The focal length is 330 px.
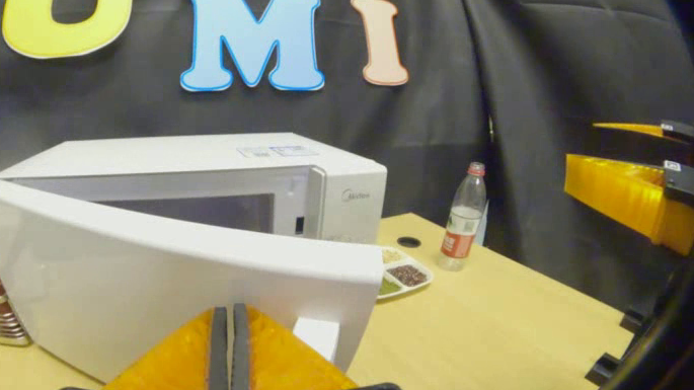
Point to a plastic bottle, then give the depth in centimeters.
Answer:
(464, 229), 61.1 centimeters

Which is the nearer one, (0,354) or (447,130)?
(0,354)

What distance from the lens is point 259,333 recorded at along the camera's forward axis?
0.12 m

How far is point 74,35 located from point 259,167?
1.842 ft

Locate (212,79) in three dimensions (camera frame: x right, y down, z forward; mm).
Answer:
(-281, -289, 620)

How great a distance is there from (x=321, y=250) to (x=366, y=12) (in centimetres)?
89.6

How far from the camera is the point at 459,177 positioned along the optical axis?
1.09m

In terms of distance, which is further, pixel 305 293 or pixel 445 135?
pixel 445 135

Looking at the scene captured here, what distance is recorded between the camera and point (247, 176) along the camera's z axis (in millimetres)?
305

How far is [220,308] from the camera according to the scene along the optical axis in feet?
0.46

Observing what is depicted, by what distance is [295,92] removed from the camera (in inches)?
29.21

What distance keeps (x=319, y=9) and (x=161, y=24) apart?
41.5cm

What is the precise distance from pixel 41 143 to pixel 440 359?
2.736 feet

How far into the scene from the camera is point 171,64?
0.56 metres

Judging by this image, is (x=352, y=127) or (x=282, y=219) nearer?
(x=282, y=219)

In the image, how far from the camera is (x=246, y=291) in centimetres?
14.7

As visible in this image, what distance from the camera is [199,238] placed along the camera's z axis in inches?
5.91

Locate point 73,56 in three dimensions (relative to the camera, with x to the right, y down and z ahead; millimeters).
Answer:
(-523, -321, 416)

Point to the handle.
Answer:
[318, 335]

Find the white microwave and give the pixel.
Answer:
[198, 173]
